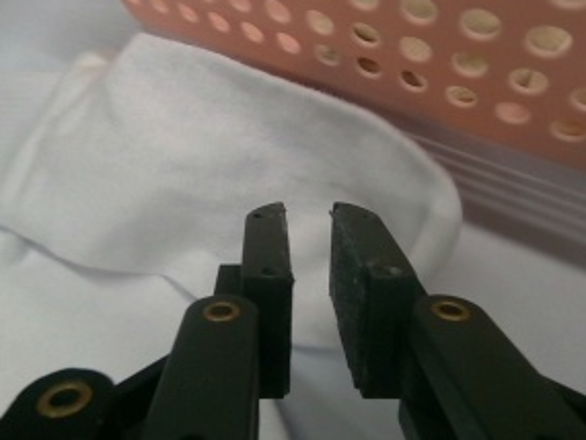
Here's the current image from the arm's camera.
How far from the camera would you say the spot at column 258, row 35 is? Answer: 6.3 in.
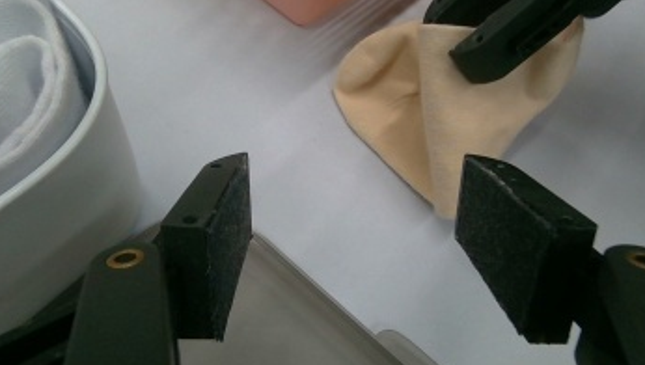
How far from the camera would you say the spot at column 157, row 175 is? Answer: 7.0 in.
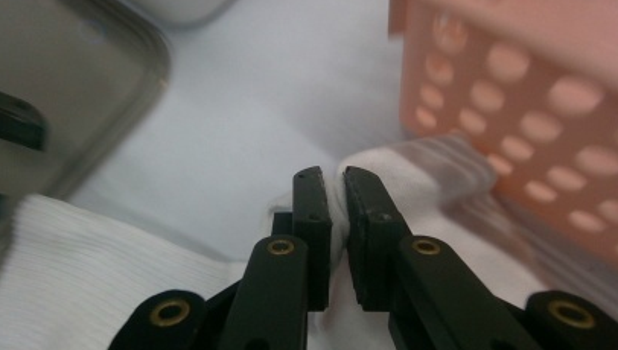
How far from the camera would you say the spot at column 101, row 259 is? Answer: 5.9 in.
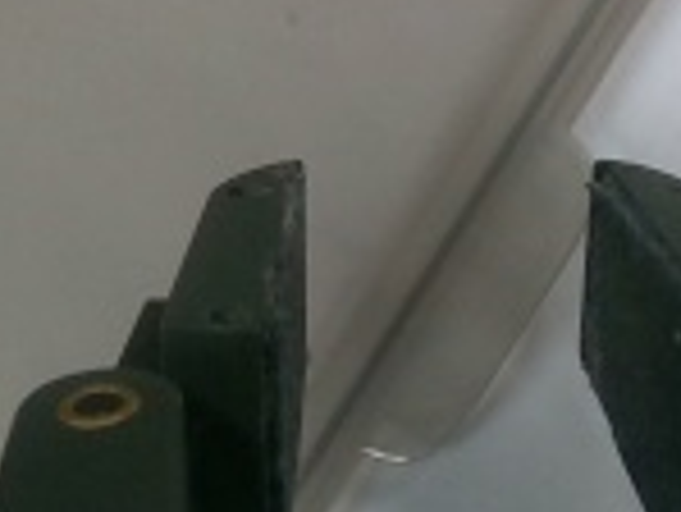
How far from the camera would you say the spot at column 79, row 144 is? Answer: 5.6 in.
